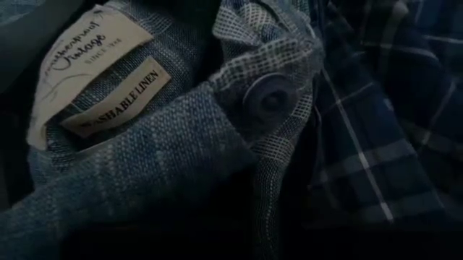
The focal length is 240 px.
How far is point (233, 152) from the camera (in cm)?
7.0
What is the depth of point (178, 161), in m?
0.068
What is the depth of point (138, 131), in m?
0.068
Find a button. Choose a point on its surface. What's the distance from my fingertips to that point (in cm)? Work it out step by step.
Where the fingertips would meet: pixel (255, 173), depth ≈ 11.0 cm
Button: pixel (270, 97), depth ≈ 7.1 cm
Ahead = object depth - fingertip depth = 7.1 - 11.0 = -3.9 cm
Right of the fingertips ≈ 0.1 cm
Down from the fingertips ≈ -3.0 cm
Distance = sqrt(ahead^2 + right^2 + down^2) = sqrt((-3.9)^2 + 0.1^2 + (-3.0)^2) = 4.9 cm
